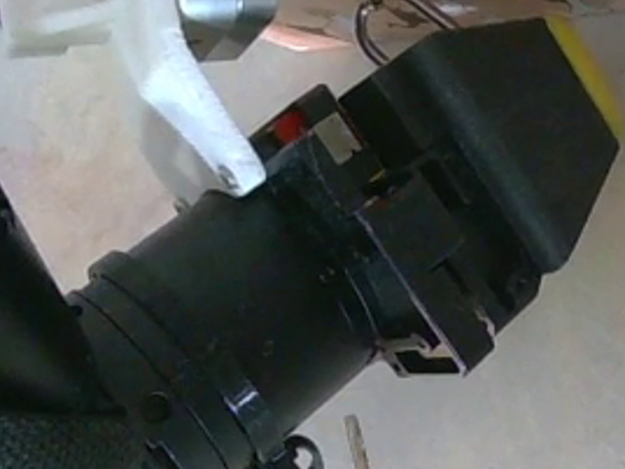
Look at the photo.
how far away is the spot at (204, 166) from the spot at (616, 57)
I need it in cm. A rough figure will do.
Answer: 13 centimetres
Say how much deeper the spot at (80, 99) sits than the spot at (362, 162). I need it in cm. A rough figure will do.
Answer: 37 centimetres
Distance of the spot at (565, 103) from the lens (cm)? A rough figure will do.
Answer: 21 centimetres
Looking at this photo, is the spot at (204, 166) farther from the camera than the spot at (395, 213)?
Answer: Yes
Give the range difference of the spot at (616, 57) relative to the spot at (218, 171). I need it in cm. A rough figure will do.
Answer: 5 centimetres
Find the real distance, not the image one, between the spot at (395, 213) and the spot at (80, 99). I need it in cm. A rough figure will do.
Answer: 41 centimetres
